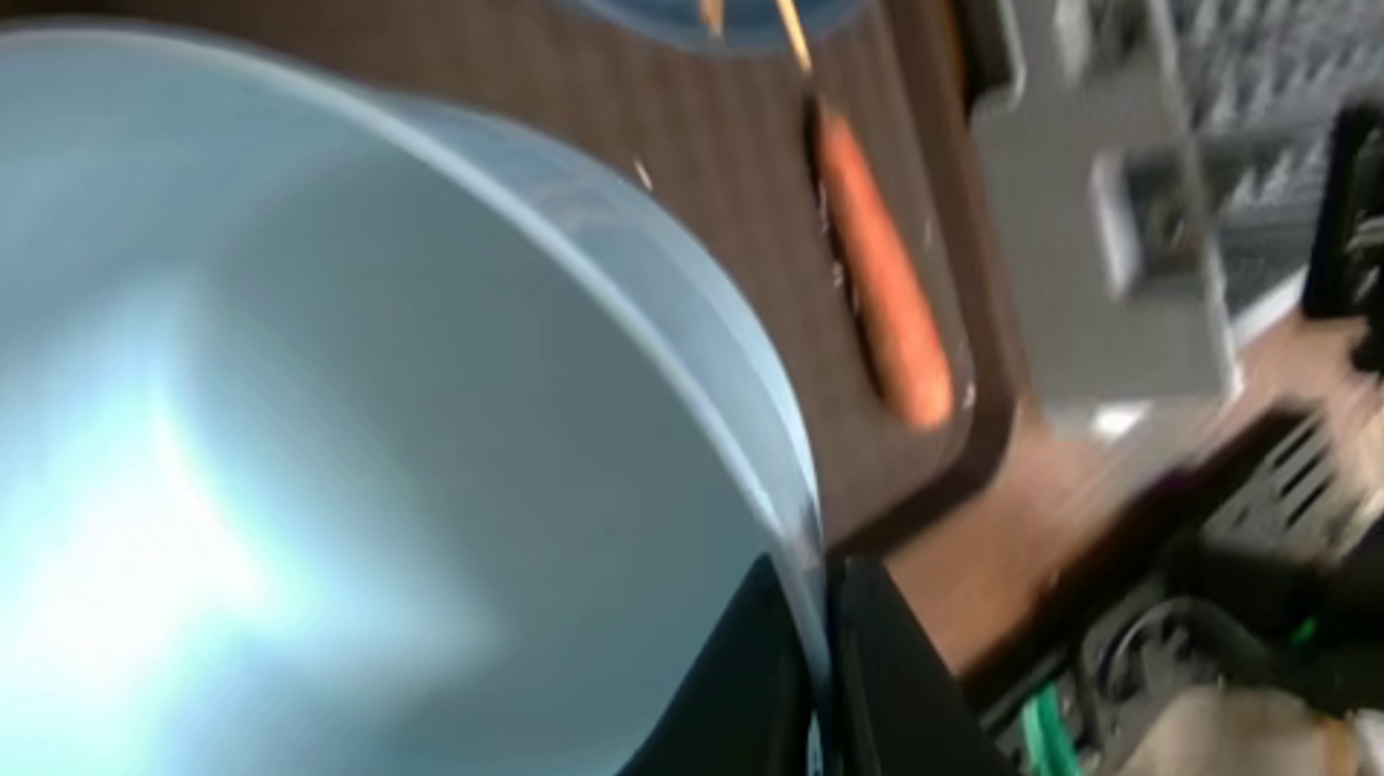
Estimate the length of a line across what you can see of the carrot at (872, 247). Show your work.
Real span: about 13.2 cm
Edge pixels: (825, 105), (931, 425)
Span in pixels = sqrt((931 - 825)^2 + (425 - 105)^2) = 337 px
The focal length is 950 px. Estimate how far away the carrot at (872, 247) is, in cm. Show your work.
Depth = focal length * real span / span in pixels = 950 * 13.2 / 337 = 37.2 cm
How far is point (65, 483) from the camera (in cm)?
12.8
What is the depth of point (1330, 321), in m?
0.330
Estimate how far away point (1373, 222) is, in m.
0.316
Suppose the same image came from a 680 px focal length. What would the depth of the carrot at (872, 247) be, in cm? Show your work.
Depth = focal length * real span / span in pixels = 680 * 13.2 / 337 = 26.6 cm
